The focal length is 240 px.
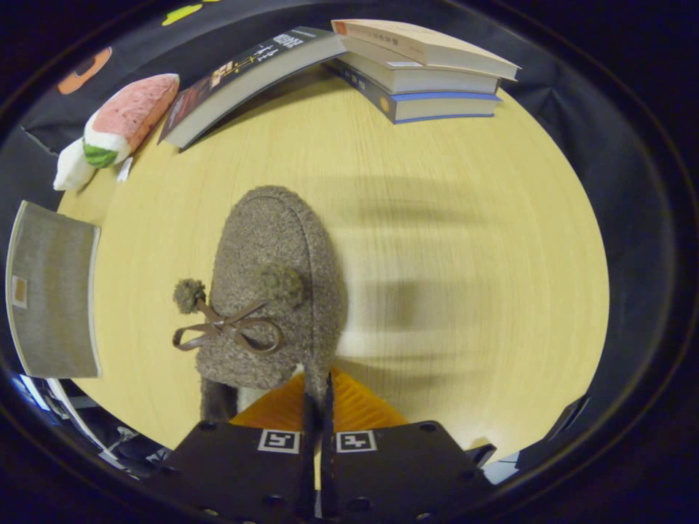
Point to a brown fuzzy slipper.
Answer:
(277, 284)

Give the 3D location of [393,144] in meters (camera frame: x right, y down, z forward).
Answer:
(0.046, -0.133, 0.202)

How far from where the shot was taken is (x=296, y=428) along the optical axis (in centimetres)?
7.0

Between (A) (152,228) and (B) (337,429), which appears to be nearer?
(B) (337,429)

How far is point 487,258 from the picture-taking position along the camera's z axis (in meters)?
0.17

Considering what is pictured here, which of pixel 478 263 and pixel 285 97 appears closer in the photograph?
pixel 478 263

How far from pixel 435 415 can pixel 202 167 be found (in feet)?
1.20

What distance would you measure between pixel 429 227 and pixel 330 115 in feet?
0.60

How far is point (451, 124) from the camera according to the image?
0.677 ft

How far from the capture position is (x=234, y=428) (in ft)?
0.19

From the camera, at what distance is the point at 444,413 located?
13.6 centimetres

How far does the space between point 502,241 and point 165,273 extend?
32.0cm

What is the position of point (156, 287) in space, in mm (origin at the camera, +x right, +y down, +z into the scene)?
(-195, 29, 178)

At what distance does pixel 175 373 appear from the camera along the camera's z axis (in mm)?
154

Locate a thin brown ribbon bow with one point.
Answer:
(228, 331)

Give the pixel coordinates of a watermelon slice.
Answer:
(119, 127)

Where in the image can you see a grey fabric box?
(51, 292)

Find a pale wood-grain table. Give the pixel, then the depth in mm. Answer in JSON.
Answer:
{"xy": [472, 240], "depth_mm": 175}

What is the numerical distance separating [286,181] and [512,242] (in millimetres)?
216

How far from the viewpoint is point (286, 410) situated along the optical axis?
0.08 metres

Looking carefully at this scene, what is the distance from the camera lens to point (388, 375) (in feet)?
0.49

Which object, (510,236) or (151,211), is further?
(151,211)
